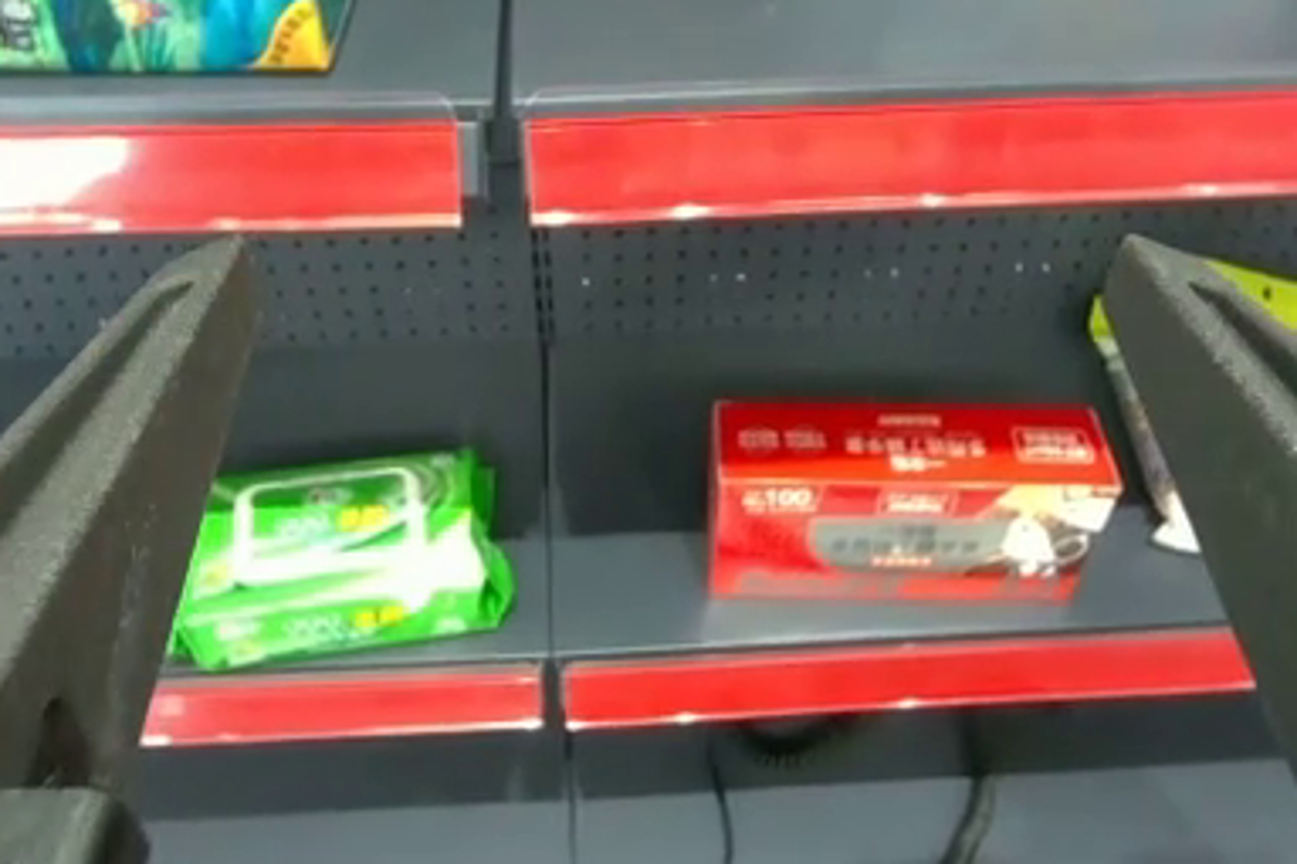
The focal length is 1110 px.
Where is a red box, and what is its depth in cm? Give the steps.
Location: (912, 499)
Opposite edges: (709, 499), (1115, 499)
Span in the image = 1115 − 709 = 406 px
Actual span ≈ 24.0 cm
Depth = focal length × actual span ÷ span in the image = 1110 × 24.0 ÷ 406 = 65.6 cm
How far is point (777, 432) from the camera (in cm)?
68.1
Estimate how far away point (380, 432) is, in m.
0.858
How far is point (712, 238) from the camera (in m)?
0.869
